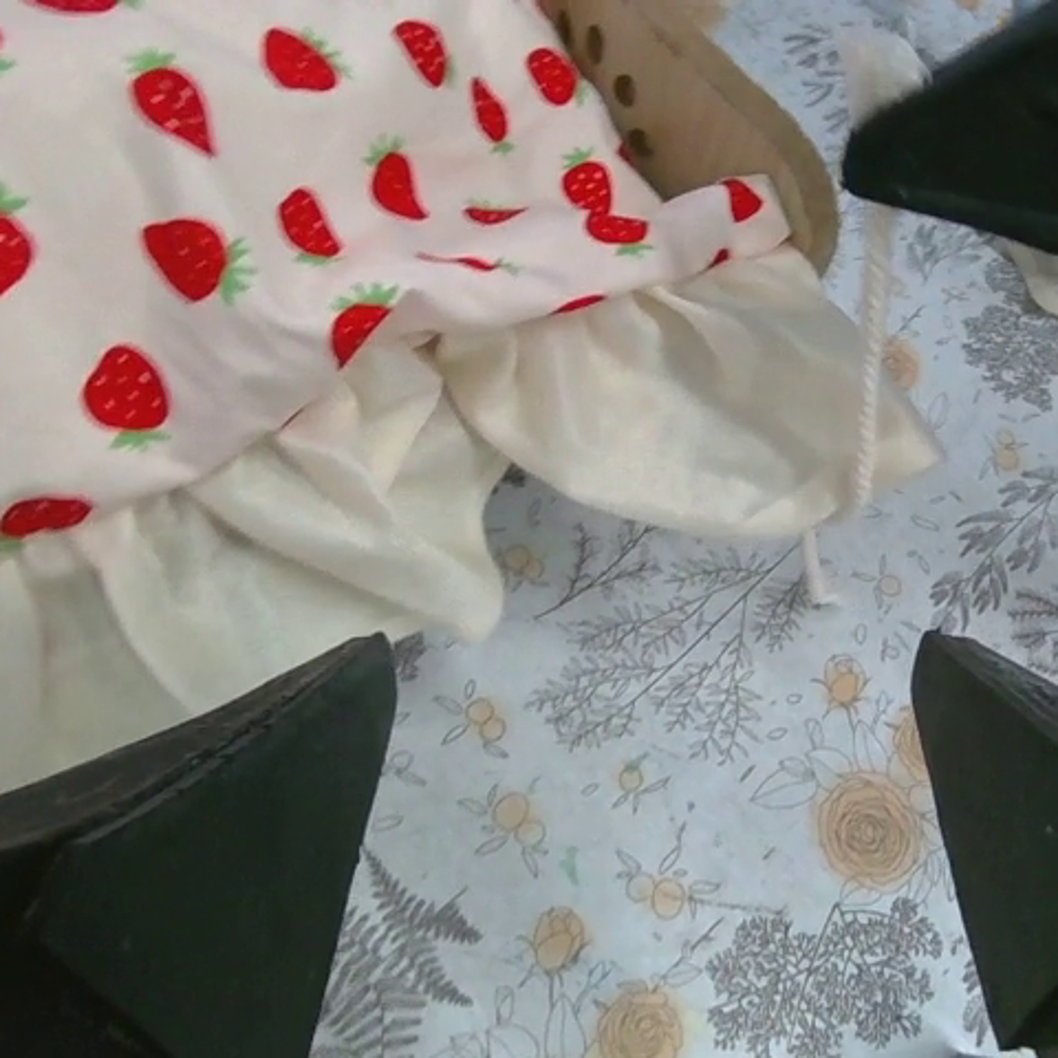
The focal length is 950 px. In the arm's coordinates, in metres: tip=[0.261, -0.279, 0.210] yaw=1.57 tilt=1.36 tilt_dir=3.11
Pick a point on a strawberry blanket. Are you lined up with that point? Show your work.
Strawberry blanket: pixel (197, 265)
Spot straight below the gripper: (562, 860)
Offset right in the image ≈ -0.088 m
Offset up in the image ≈ 0.077 m
Image right, in the arm's axes = (cos(yaw), sin(yaw)) = (cos(1.57), sin(1.57)) = (0.001, 1.000)
Image up, in the arm's axes = (-sin(yaw), cos(yaw)) = (-1.000, 0.001)
Move = offset right × image right + offset up × image up = -0.088 × (0.001, 1.000) + 0.077 × (-1.000, 0.001) = (-0.077, -0.088) m
Target = tip + move = (0.261, -0.279) + (-0.077, -0.088) = (0.184, -0.367) m
Distance to move = √((-0.077)² + (-0.088)²) = 0.117 m
Lined up (within 0.02 m)? 0.117 ≥ 0.02, so no
